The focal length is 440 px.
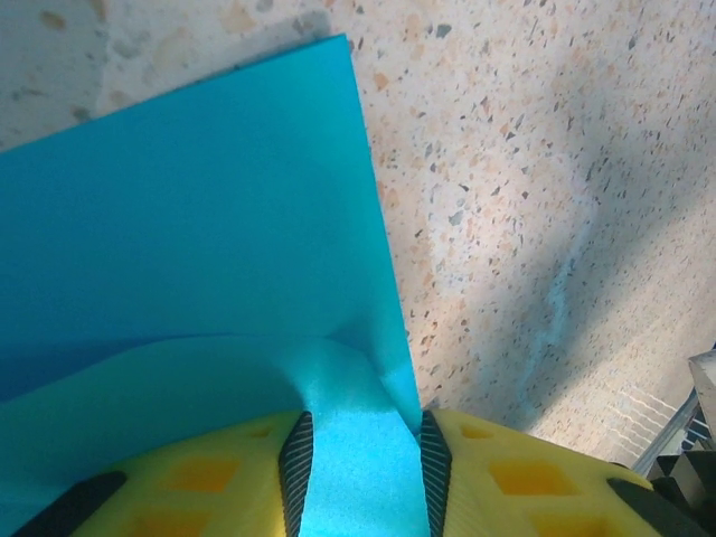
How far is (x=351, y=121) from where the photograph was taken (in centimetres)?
7.1

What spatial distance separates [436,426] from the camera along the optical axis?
0.078 metres

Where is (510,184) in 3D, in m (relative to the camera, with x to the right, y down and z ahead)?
(0.038, -0.021, 0.109)

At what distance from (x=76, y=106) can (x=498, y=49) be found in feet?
0.252

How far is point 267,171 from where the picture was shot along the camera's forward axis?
0.066 meters

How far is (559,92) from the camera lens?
108mm

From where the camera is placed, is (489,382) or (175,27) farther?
(489,382)

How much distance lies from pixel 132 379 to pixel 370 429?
0.059m

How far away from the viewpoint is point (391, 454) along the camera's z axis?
0.377ft

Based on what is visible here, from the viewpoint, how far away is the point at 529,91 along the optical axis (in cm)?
10.0

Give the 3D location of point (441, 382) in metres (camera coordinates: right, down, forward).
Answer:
(0.024, 0.032, 0.124)

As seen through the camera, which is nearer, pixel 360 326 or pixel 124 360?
pixel 124 360

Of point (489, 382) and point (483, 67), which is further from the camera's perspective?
point (489, 382)

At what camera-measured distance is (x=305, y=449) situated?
0.088 m

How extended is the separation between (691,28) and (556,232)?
0.083 m

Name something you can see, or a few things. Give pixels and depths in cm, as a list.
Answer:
- thin teal-blue paper sheet (190,224): 6.2 cm

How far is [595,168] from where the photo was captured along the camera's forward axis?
13.5 centimetres
